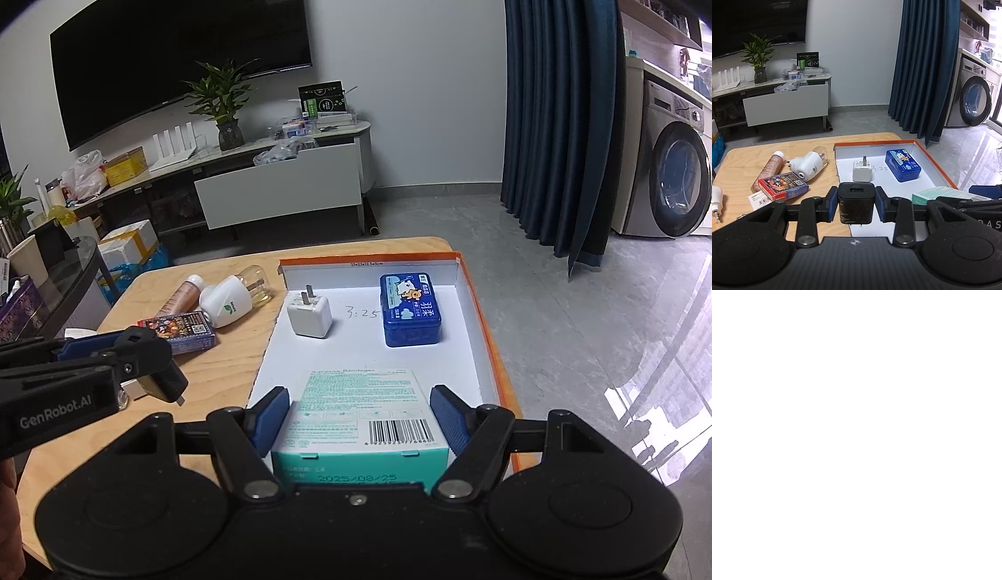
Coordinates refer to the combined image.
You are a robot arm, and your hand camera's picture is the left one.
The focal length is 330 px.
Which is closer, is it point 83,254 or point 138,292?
point 138,292

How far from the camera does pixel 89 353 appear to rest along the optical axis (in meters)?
0.151

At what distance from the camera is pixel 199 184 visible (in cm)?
106.7

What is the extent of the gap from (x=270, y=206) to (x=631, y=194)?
1.654 m

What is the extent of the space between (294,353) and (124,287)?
1.111 metres

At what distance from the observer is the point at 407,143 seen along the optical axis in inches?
59.04

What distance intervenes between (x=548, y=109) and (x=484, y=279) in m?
0.724

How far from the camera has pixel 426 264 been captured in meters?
0.410

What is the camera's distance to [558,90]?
82.4 centimetres

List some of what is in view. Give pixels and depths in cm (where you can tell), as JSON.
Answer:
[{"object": "white charger", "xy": [310, 318], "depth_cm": 35.5}, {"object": "teal-and-white bandage box", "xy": [360, 411]}]

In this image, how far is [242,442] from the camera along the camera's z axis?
74mm

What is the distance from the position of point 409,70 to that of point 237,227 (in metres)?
1.159

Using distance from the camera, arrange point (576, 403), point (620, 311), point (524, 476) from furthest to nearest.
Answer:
point (620, 311), point (576, 403), point (524, 476)

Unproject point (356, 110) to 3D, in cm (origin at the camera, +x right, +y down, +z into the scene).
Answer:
(-1.5, -96.1, 137.7)

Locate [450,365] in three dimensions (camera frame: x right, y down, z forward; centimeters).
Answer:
(9.2, 5.3, 32.5)

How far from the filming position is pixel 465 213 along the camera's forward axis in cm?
151.9

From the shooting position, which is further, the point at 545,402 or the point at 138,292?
the point at 545,402

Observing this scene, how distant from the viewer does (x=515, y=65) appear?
1.022 meters
